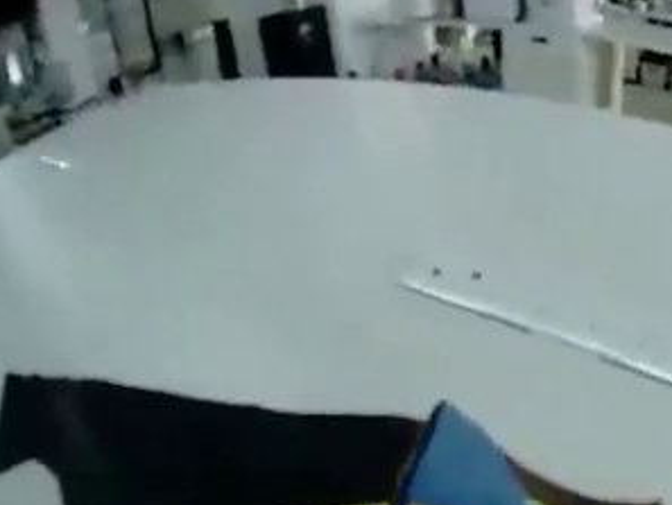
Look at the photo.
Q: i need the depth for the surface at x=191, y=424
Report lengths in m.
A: About 0.305 m.
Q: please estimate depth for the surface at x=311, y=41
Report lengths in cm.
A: 220.1 cm.
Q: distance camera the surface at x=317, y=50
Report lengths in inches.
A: 88.1 in or so.
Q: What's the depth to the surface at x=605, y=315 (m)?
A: Estimated at 0.330 m.
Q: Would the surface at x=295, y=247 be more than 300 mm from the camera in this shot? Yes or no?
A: Yes
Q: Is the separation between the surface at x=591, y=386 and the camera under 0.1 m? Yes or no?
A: No
